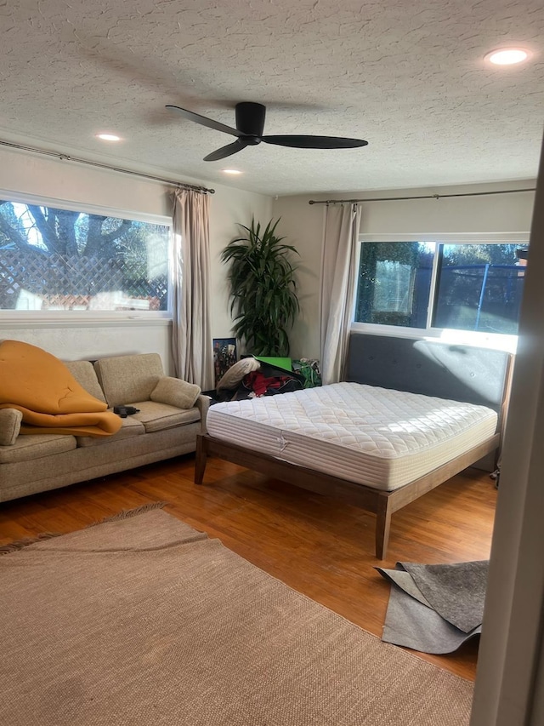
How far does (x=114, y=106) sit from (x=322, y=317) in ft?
10.2

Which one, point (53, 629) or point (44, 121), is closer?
point (53, 629)

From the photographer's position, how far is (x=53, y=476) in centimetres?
339

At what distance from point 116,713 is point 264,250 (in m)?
4.58

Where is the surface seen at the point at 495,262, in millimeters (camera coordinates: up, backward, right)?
(912, -4629, 2037)

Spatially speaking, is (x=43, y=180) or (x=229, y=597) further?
(x=43, y=180)

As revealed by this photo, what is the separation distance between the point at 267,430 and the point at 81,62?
233 centimetres

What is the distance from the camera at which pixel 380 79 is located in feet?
8.06

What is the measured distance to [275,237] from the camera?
19.5 feet

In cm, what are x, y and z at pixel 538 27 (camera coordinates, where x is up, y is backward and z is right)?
(125, -189, 99)

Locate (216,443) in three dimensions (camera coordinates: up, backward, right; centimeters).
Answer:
(-59, -373, -41)

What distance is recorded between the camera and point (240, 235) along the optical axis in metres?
5.67

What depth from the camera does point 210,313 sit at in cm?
529

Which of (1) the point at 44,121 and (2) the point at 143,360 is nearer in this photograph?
(1) the point at 44,121

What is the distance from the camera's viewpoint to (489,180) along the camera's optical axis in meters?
4.41

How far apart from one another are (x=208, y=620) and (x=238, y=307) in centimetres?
392

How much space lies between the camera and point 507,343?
4512 millimetres

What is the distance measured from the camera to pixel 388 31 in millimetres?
2004

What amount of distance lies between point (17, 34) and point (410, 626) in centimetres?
311

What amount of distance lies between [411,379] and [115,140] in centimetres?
332

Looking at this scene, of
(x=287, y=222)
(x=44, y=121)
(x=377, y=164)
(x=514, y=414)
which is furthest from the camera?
(x=287, y=222)

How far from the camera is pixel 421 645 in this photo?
2.19 m

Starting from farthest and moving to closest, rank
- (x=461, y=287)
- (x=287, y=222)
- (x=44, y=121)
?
(x=287, y=222) > (x=461, y=287) > (x=44, y=121)
